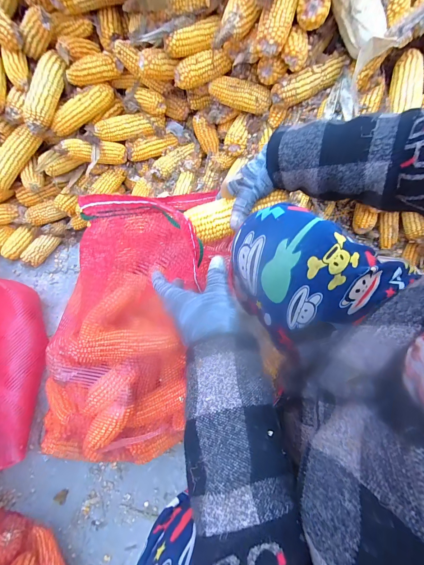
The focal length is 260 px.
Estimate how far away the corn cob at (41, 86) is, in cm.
55.5
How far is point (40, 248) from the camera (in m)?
0.696
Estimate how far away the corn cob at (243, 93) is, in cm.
57.3
